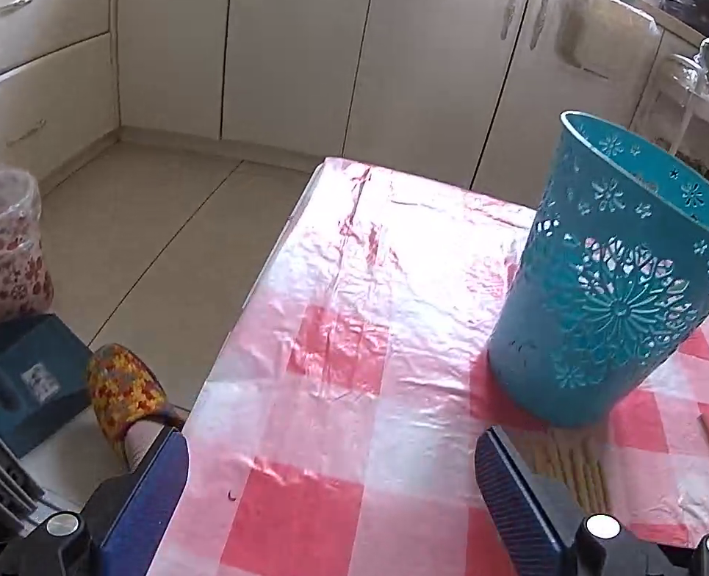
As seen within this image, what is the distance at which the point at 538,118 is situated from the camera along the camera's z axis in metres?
1.06

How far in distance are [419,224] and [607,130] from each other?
18.7cm

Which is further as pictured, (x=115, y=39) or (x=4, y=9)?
(x=115, y=39)

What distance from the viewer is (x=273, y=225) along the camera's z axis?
1.12m

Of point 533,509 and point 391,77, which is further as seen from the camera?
point 391,77

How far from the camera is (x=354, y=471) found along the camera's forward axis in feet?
0.69

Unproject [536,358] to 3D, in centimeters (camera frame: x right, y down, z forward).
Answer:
(10.3, 3.9, 23.9)

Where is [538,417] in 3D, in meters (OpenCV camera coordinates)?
(0.116, 0.079, 0.257)

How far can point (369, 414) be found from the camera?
0.781 ft

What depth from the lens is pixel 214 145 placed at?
1291mm

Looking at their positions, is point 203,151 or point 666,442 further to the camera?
point 203,151

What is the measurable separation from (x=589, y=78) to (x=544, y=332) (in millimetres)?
1048

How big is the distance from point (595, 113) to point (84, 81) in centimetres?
140.2

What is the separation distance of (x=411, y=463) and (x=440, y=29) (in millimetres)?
1068

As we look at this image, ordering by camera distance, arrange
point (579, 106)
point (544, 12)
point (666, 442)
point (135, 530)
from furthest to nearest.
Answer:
point (579, 106)
point (544, 12)
point (666, 442)
point (135, 530)

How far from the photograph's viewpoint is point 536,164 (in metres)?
1.15

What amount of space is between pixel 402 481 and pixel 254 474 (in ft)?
0.24

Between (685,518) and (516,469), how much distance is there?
0.24 meters

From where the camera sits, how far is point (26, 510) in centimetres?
46.5

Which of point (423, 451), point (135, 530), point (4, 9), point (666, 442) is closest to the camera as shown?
point (135, 530)

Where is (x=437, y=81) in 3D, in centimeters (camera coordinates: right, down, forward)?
(21.7, -52.9, 106.5)

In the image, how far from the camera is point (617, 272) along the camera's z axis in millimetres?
183

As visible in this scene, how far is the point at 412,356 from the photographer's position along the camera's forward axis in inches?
10.87
